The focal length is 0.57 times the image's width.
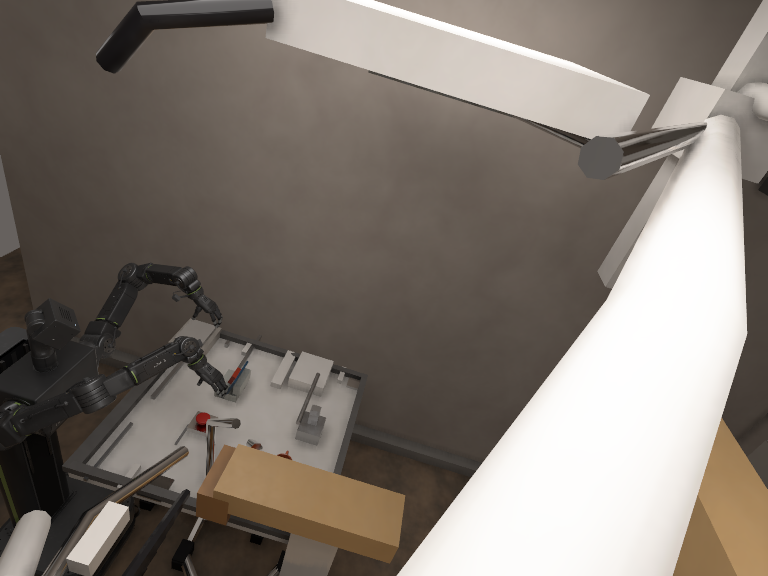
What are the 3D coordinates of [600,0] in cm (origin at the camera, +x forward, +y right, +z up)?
(168.3, 81.4, 108.1)

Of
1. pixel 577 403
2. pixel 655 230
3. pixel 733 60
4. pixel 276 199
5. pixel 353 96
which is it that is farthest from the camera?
pixel 276 199

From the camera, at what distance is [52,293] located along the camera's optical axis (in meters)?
2.903

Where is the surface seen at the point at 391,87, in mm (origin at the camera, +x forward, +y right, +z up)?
(1952, 33, 874)

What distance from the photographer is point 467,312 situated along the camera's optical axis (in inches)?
97.70

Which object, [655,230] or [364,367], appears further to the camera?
[364,367]

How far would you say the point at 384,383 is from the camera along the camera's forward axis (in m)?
2.851

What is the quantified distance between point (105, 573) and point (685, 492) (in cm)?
262.5

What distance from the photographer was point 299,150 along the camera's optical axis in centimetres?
216.0

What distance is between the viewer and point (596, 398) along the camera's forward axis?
269mm

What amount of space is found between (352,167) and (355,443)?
186.4cm

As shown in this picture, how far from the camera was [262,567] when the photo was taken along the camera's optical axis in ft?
7.502

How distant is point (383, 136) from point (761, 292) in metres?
1.965

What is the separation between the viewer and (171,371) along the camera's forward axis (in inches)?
80.26

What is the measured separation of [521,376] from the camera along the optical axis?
2.651 meters

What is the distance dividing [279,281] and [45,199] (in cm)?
139.7

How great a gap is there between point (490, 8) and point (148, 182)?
185.9 centimetres

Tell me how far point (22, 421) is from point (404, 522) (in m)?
2.074

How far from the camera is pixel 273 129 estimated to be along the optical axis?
2.128 metres

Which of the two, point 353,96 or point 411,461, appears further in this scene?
point 411,461

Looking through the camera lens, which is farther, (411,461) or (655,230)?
(411,461)

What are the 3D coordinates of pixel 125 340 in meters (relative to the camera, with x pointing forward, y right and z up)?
(3.020, -1.744, -0.354)

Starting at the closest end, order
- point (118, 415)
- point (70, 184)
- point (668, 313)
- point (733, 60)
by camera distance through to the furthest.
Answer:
point (668, 313)
point (733, 60)
point (118, 415)
point (70, 184)
